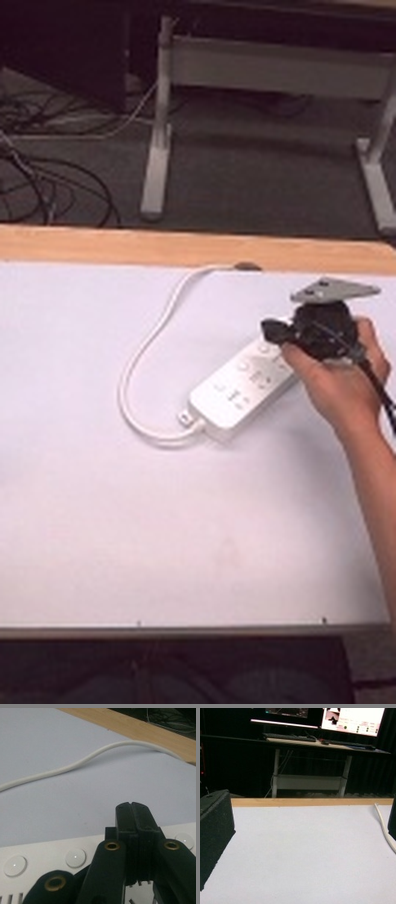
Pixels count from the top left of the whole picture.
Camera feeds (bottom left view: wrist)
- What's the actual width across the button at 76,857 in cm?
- 1.5 cm
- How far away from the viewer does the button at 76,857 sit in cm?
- 12.8 cm
